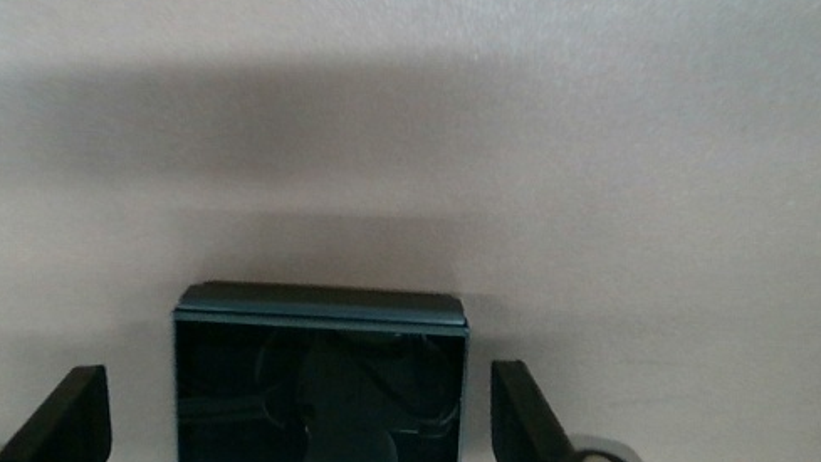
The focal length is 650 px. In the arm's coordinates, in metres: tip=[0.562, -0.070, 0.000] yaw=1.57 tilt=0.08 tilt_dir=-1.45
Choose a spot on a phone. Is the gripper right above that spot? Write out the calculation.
Phone: pixel (319, 439)
Going straight down, the gripper lands at: (300, 375)
Gap right in the image ≈ 0.005 m
Gap up in the image ≈ -0.013 m
Image right, in the arm's axes = (cos(yaw), sin(yaw)) = (cos(1.57), sin(1.57)) = (0.001, 1.000)
Image up, in the arm's axes = (-sin(yaw), cos(yaw)) = (-1.000, 0.001)
Move = gap right * image right + gap up * image up = 0.005 * (0.001, 1.000) + (-0.013) * (-1.000, 0.001) = (0.013, 0.005) m
Goal = tip + move = (0.562, -0.070) + (0.013, 0.005) = (0.575, -0.065) m
Distance to move = sqrt(0.013^2 + 0.005^2) = 0.014 m
Lined up (within 0.02 m)? 0.014 < 0.02, so yes
